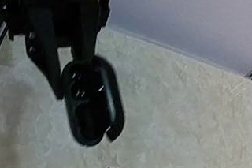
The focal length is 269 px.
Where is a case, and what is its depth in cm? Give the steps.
Location: (90, 102)
Edge pixels: (84, 62), (101, 139)
Span in pixels = sqrt((101 - 84)^2 + (139 - 62)^2) = 79 px
Actual span: about 6.0 cm
Depth = focal length * actual span / span in pixels = 269 * 6.0 / 79 = 20.4 cm
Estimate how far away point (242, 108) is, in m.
0.661
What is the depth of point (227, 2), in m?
0.613
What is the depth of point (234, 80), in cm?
71.4
